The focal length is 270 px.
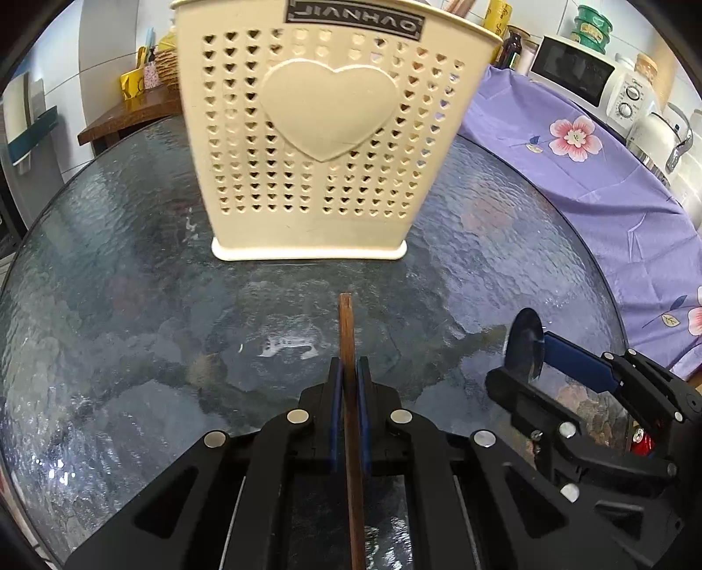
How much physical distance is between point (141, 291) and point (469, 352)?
217 mm

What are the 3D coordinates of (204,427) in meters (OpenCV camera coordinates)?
(-0.071, 0.068, 0.102)

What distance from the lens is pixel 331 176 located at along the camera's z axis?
0.131 meters

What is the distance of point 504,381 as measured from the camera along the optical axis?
9.9 cm

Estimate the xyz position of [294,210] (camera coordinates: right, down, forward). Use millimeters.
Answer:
(-32, -42, 145)

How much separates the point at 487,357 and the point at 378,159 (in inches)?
5.31

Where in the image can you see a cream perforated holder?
[316,140]

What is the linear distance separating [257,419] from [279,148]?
12.8 centimetres

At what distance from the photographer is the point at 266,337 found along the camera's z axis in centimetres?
13.8

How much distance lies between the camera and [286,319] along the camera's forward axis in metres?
0.147

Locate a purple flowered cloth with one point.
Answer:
(592, 175)

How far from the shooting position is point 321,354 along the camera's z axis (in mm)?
138

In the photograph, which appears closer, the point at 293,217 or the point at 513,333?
the point at 513,333

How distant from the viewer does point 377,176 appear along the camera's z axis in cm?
13.4

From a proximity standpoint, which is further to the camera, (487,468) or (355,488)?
(355,488)

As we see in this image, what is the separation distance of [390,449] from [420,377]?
7.7cm

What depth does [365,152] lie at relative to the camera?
0.394 ft

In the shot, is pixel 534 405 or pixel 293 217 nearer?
pixel 534 405

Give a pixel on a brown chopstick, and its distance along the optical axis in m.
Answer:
[346,324], 0.140 m

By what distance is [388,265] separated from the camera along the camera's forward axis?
7.28 inches
